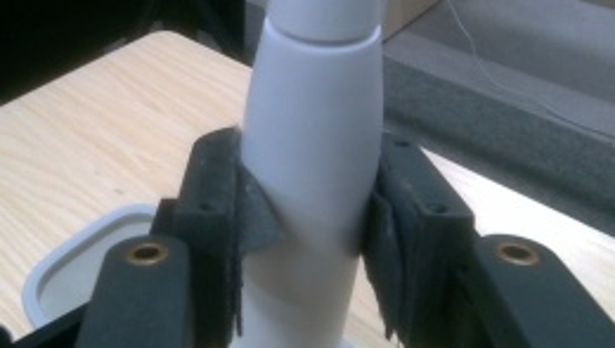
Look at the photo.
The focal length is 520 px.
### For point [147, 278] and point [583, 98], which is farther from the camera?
Checking point [147, 278] against point [583, 98], the farther from the camera turns out to be point [583, 98].

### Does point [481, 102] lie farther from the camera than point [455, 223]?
yes

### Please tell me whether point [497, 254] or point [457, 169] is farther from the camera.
Seen from the camera, of point [497, 254] and point [457, 169] the further one is point [457, 169].

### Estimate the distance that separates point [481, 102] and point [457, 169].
Between point [481, 102] and point [457, 169], the distance is 130.6cm.

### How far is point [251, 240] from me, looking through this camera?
The image puts point [251, 240] at a depth of 8.7cm.

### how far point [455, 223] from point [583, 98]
The Euclidean distance from point [455, 223] to point [583, 98] measures 184.1cm.

